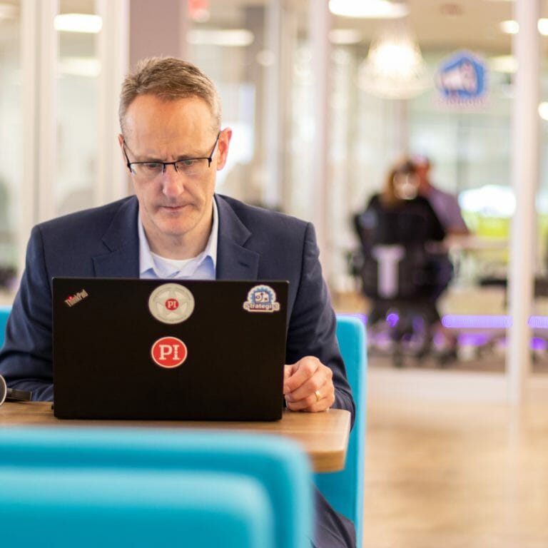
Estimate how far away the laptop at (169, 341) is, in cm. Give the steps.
Edge pixels: (52, 348), (286, 351)
Physical span ≈ 33.5 cm
Span in the image = √((286 - 52)² + (351 - 348)²) = 234 px
Focal length ≈ 1740 px
Depth = focal length · physical span / span in the image = 1740 · 33.5 / 234 = 249.1 cm
